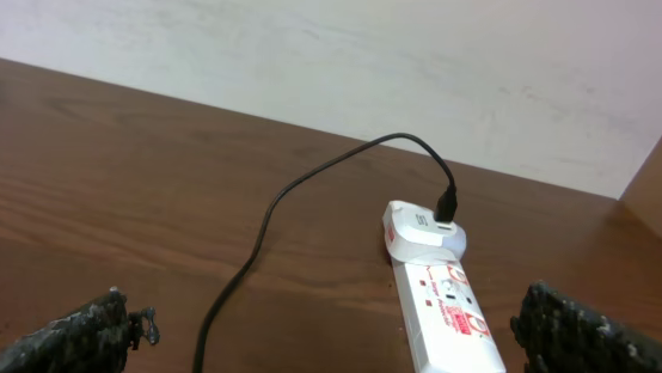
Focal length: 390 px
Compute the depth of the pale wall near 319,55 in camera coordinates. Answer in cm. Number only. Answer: 56.7
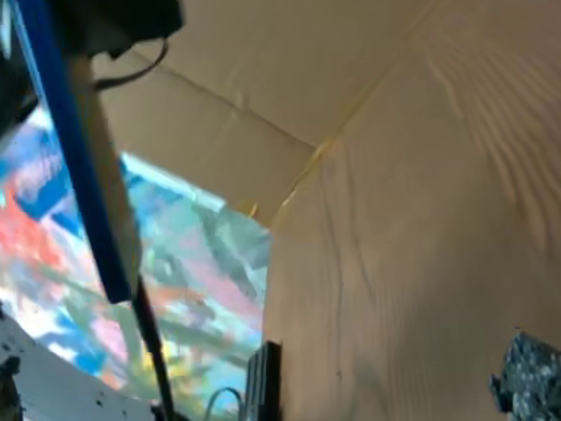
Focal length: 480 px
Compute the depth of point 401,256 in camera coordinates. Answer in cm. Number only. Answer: 52.3
